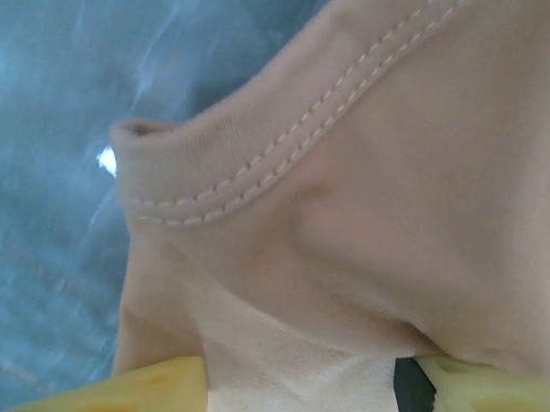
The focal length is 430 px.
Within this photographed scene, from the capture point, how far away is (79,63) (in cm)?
7.4

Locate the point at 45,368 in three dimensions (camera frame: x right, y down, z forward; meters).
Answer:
(-0.056, 0.040, 0.107)

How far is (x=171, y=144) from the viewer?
6.8cm

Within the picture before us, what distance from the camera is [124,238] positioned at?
8.8cm

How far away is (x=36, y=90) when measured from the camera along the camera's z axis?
77 mm

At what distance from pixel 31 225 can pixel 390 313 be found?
0.07 meters

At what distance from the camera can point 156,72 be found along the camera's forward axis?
0.239 ft

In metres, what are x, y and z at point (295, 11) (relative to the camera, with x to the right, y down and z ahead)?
(0.003, -0.030, 0.066)

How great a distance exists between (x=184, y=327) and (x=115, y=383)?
0.01 meters

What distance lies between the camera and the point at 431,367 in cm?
7.5

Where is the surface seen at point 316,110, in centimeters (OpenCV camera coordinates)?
(0.6, -1.4, 6.5)

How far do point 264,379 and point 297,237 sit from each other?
0.04 metres

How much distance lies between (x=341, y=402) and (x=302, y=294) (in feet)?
0.11

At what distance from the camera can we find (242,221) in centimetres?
7.1

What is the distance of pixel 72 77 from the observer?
2.96 inches

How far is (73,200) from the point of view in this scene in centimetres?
8.5

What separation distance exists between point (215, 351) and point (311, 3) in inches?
2.56

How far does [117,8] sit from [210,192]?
0.03 m
